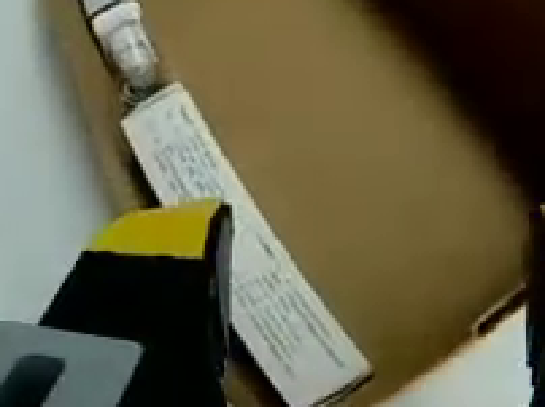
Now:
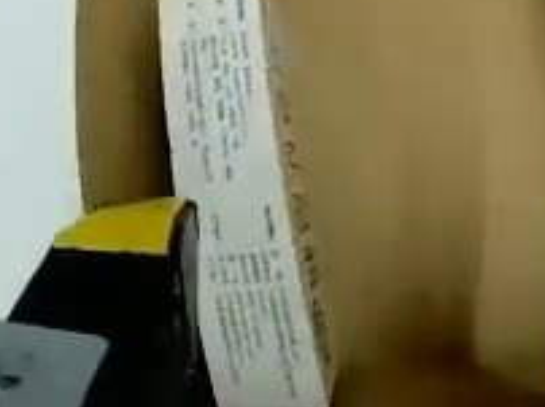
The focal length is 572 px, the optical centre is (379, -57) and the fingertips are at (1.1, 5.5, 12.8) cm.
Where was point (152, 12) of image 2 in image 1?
[124, 140]
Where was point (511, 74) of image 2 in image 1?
[389, 112]
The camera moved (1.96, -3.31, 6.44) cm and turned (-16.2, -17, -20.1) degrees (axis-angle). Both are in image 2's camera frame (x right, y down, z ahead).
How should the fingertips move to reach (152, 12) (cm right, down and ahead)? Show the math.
In image 1: (124, 140)
Lens distortion: too large to triangulate
Depth by eye ≈ 15.5 cm
Right of the camera ≈ -6.5 cm
Down from the camera ≈ 2.0 cm
From the fingertips = (right, down, depth) - fingertips = (-6.5, 2.0, 15.5) - (1.1, 5.5, 12.8) = (-7.6, -3.5, 2.7) cm
Between the fingers? no
